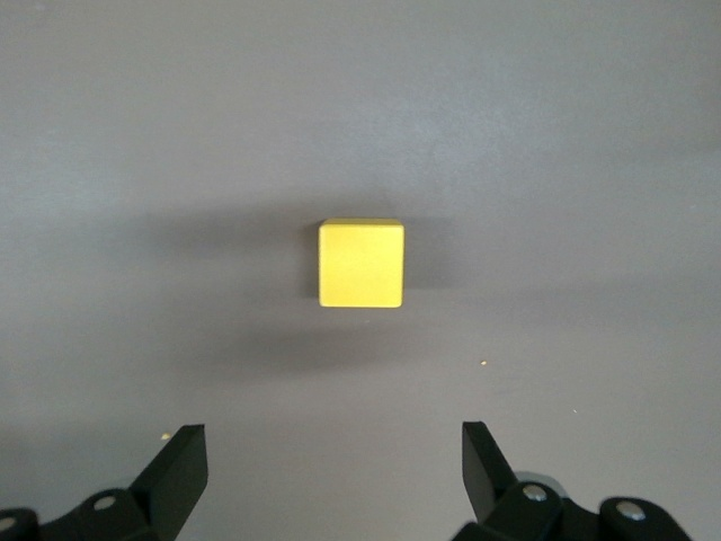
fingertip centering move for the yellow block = Right by 0.9 centimeters and up by 6.2 centimeters.
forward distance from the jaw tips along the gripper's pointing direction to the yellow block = 10.0 centimeters.
